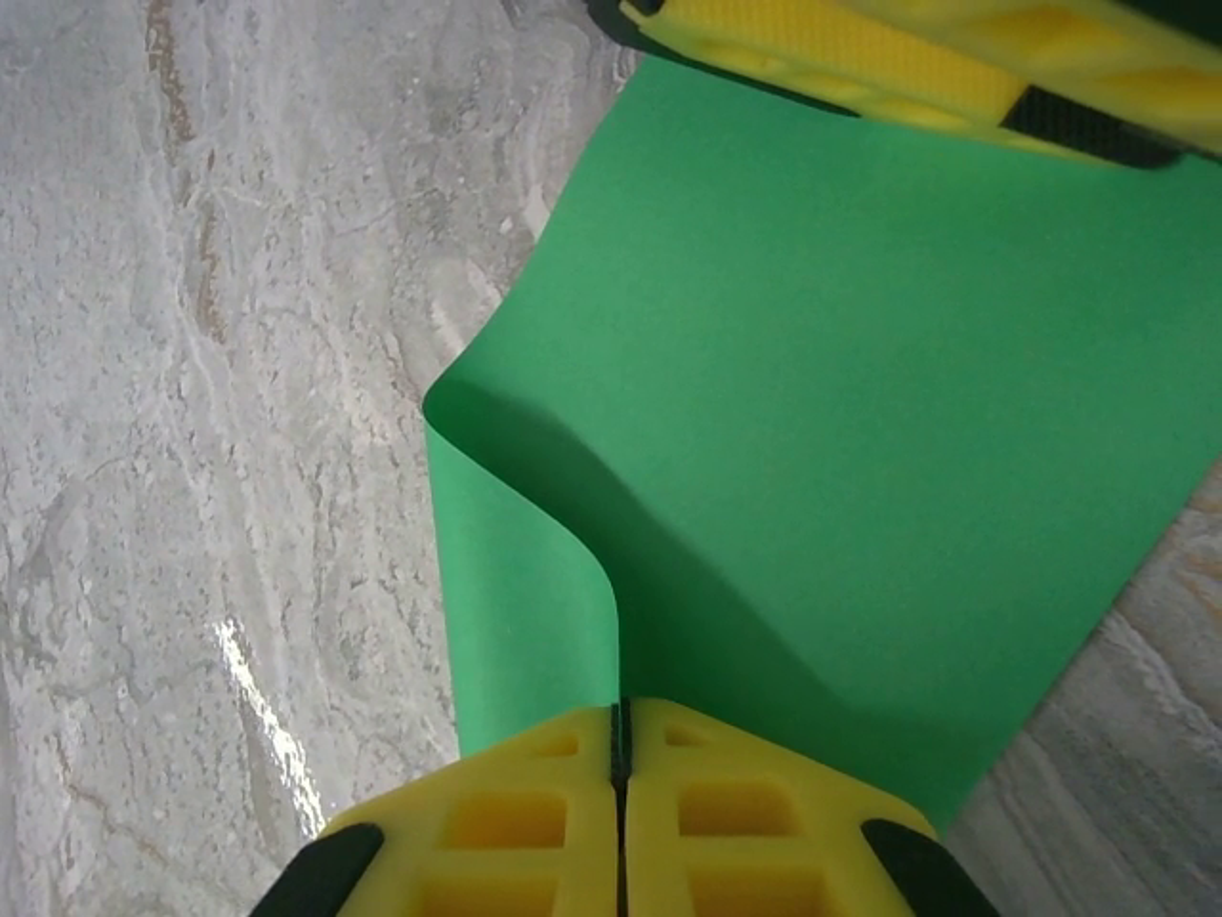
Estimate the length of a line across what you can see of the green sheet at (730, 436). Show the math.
Physical size ≈ 10.5 cm
Edge pixels: (438, 382), (1170, 519)
Apparent size = √((1170 - 438)² + (519 - 382)²) = 745 px
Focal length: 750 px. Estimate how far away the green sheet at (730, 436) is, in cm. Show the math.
Depth = focal length × physical size / apparent size = 750 × 10.5 / 745 = 10.6 cm
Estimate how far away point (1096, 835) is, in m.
0.08
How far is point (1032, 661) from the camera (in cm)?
8.5
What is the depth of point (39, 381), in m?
0.19
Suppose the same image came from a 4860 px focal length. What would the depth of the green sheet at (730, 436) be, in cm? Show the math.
Depth = focal length × physical size / apparent size = 4860 × 10.5 / 745 = 68.5 cm
